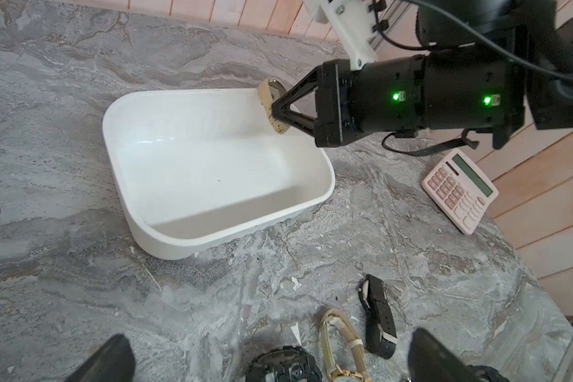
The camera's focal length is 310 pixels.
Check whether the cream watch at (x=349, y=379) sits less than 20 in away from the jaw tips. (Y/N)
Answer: Y
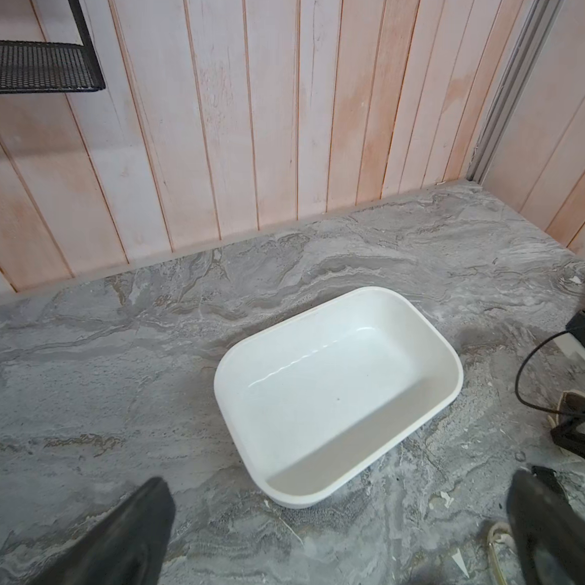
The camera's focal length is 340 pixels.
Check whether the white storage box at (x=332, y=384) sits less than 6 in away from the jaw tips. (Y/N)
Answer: N
